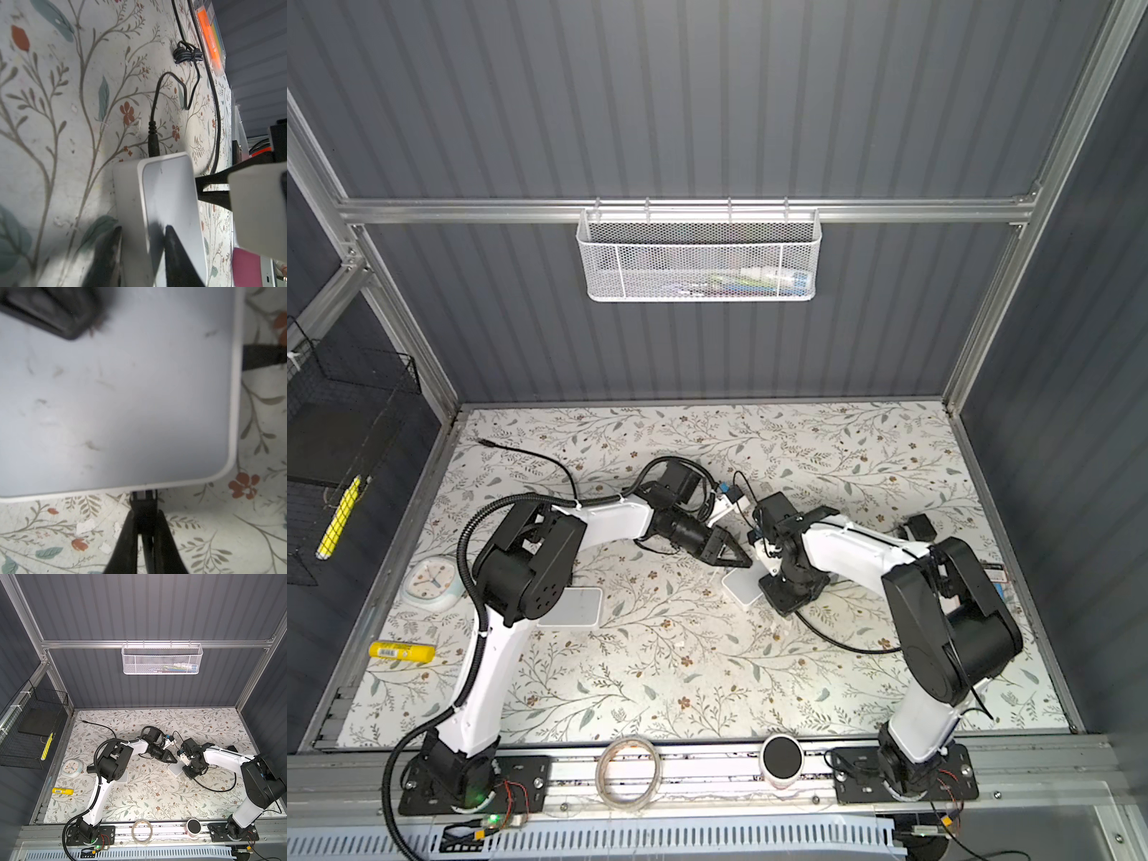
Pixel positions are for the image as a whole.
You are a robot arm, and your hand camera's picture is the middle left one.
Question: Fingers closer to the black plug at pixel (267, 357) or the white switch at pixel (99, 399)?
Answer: The white switch

